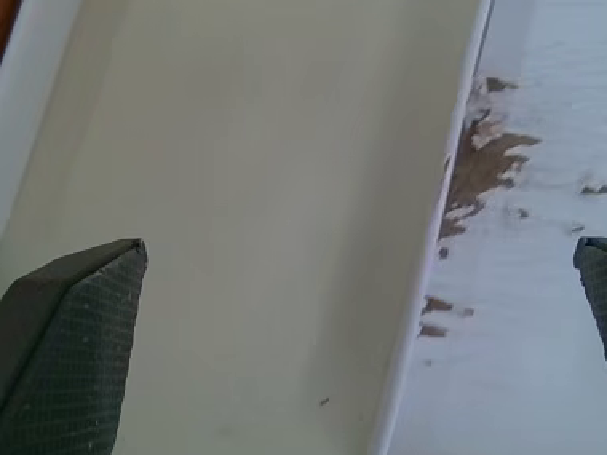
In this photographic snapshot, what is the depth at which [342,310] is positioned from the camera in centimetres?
17.2

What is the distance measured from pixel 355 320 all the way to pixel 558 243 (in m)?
0.06

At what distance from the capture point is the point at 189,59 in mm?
177

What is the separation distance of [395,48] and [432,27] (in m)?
0.01

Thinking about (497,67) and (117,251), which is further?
(497,67)

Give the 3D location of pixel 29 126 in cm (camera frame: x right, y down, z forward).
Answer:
(-7.3, -2.7, 16.8)

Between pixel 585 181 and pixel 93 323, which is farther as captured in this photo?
pixel 585 181

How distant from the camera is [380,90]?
0.566ft

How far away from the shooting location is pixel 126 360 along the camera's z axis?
95 mm

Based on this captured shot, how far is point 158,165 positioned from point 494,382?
0.355 ft

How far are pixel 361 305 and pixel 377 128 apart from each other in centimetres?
4.9

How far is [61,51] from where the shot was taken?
17.3 centimetres

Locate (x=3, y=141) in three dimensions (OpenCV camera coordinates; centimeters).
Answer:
(-7.5, -2.2, 15.8)

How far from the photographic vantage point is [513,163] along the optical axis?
0.535 feet

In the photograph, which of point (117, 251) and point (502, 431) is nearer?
point (117, 251)

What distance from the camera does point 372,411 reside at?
17.0 cm

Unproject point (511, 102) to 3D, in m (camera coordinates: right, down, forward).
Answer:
(0.054, -0.033, 0.164)

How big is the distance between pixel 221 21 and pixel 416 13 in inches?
2.14

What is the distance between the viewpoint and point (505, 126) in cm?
16.3

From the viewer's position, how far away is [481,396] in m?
0.17

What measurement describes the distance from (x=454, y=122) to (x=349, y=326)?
61 mm
